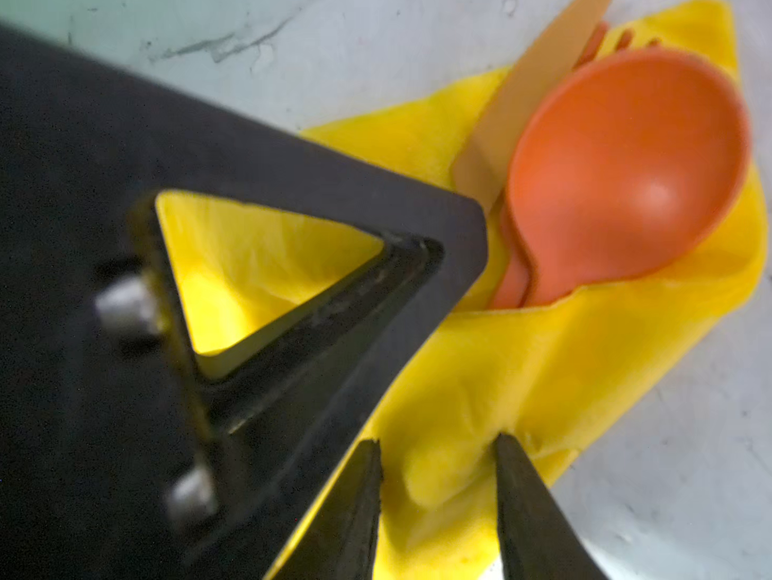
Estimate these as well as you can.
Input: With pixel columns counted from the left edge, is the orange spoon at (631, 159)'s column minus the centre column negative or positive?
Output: positive
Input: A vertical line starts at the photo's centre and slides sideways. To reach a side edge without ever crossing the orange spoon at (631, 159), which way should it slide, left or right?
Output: left
